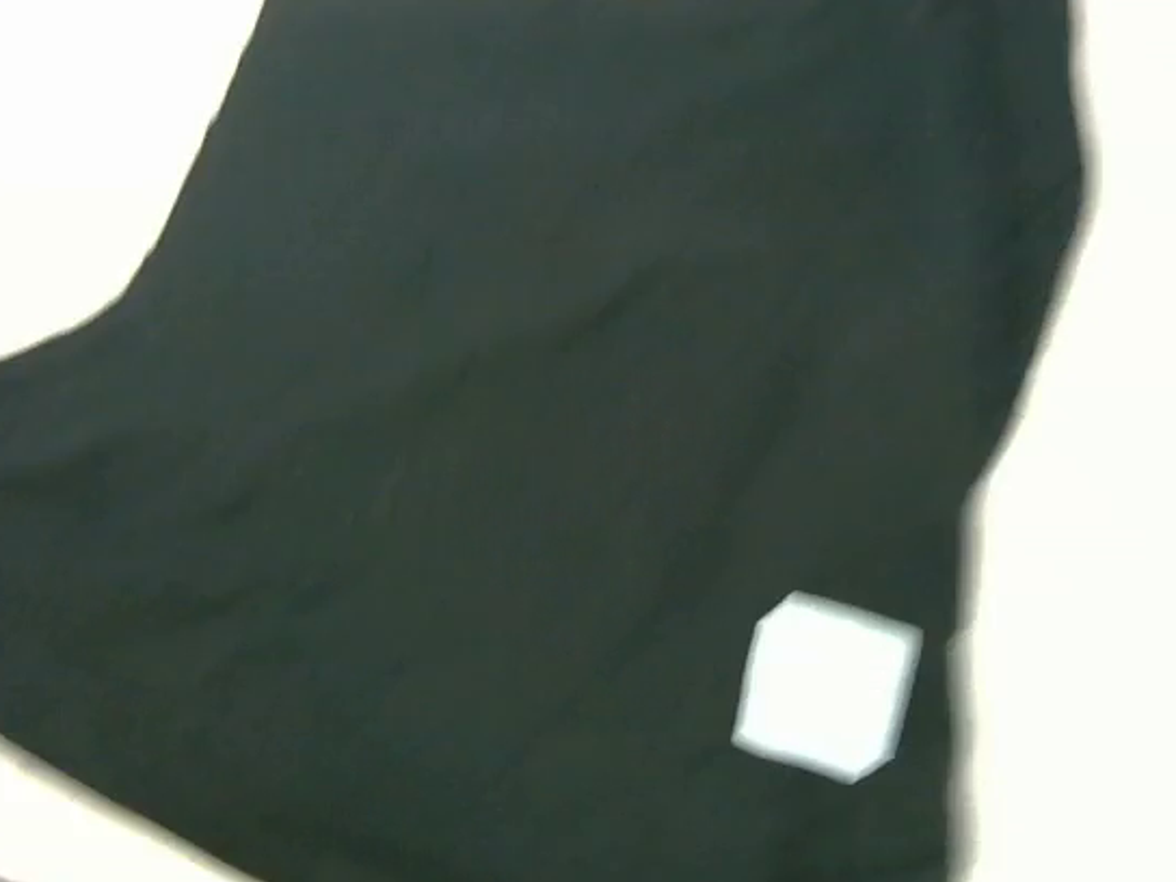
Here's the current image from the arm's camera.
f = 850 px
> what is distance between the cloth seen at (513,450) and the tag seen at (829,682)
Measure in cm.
16.5cm
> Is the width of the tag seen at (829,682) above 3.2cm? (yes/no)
Yes
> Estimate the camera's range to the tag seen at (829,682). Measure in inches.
12.6in
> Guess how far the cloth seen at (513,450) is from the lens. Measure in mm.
374mm
